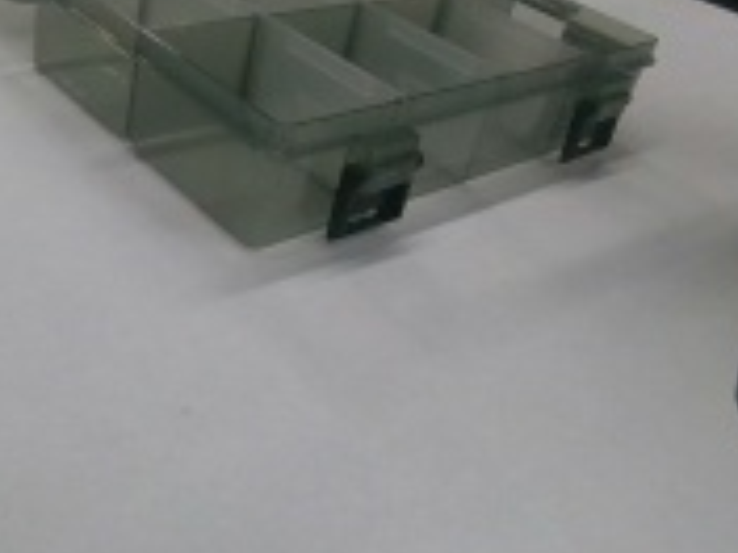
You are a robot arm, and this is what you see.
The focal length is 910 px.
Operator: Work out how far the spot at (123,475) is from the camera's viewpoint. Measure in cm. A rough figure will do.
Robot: 18 centimeters.
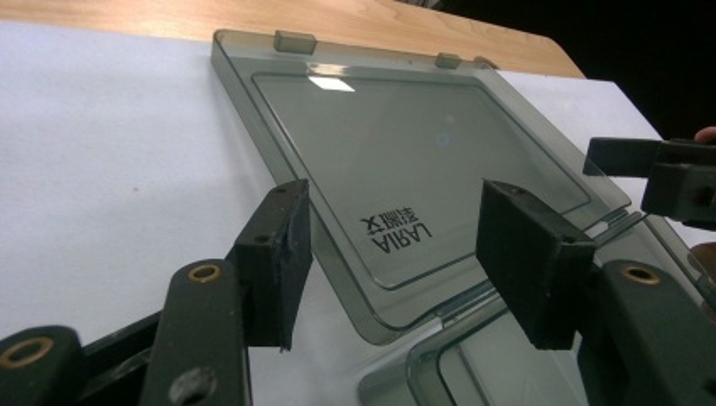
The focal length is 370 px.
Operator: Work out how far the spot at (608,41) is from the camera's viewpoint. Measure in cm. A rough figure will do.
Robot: 93 centimeters.
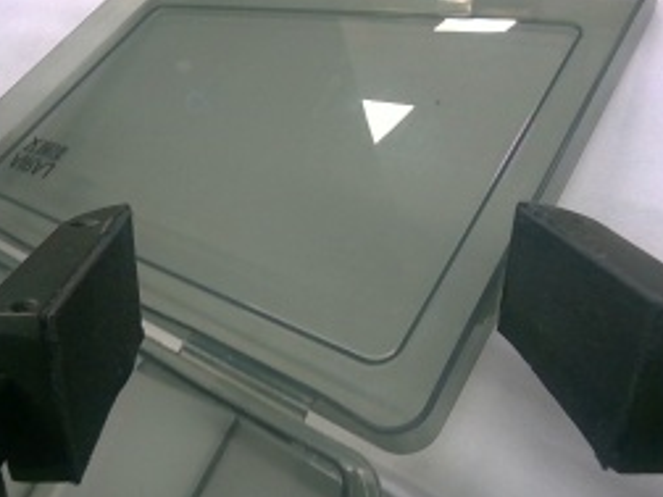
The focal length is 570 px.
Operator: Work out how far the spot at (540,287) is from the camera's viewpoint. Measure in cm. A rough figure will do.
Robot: 9 centimeters.
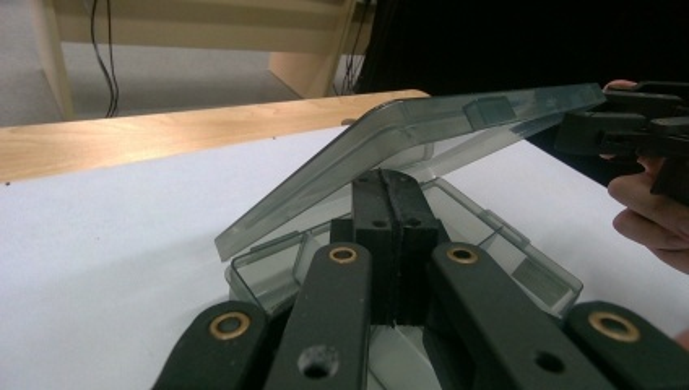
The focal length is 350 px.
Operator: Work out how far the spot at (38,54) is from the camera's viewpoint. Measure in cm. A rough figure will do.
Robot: 166 centimeters.
